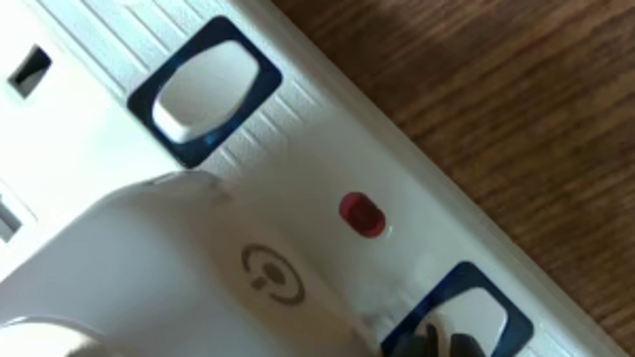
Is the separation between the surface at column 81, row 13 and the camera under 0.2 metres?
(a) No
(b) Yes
(b) Yes
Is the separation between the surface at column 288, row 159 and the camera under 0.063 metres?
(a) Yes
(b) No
(b) No
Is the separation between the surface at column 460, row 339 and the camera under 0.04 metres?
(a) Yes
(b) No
(b) No
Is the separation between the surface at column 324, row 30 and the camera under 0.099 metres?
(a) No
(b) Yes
(a) No
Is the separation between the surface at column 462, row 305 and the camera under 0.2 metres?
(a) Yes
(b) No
(a) Yes
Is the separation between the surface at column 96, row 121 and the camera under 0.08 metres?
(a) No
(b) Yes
(a) No
